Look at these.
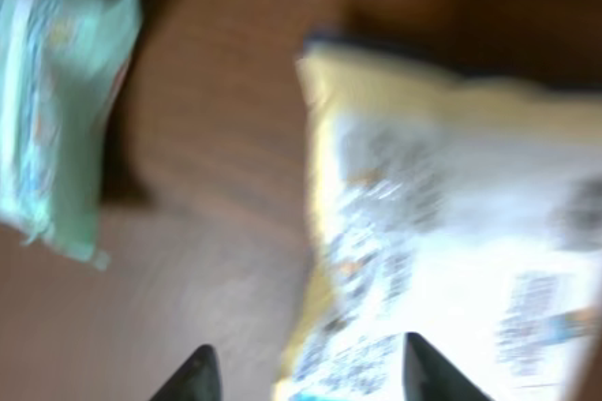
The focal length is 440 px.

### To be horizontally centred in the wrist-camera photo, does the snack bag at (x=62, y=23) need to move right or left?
right

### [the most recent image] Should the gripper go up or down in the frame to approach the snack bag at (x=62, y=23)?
up

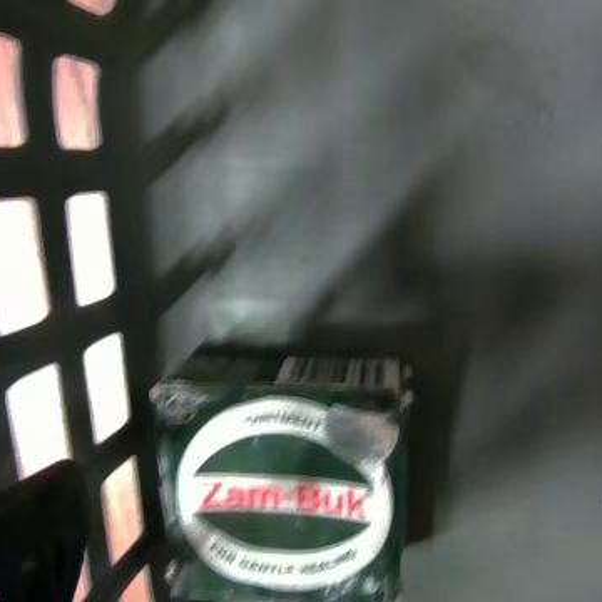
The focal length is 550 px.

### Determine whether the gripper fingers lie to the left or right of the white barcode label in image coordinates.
right

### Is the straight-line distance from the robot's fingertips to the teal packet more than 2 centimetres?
yes

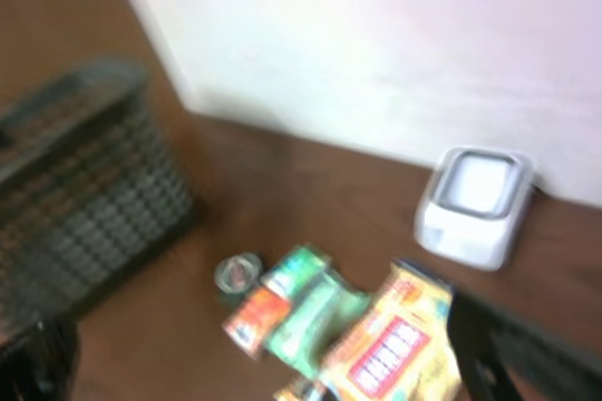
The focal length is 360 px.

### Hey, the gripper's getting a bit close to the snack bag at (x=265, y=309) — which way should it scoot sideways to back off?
left

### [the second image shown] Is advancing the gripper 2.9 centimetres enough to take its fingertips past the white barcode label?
no

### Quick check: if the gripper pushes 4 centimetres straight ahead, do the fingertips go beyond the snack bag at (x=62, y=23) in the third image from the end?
no

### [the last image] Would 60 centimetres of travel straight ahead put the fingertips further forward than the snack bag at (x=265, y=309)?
yes

